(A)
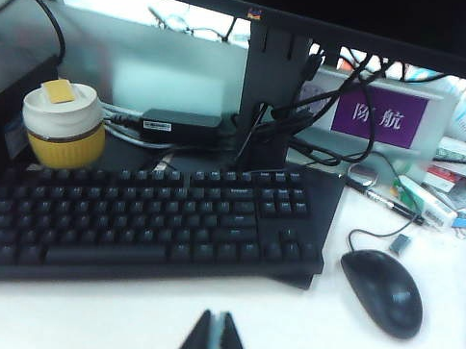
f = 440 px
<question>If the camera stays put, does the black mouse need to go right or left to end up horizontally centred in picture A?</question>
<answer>left</answer>
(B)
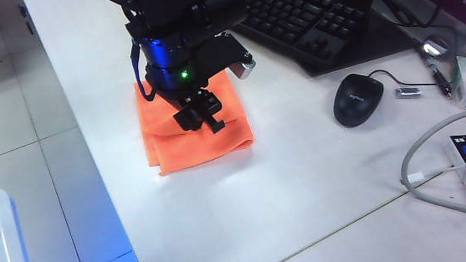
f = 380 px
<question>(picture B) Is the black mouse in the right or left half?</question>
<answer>right</answer>
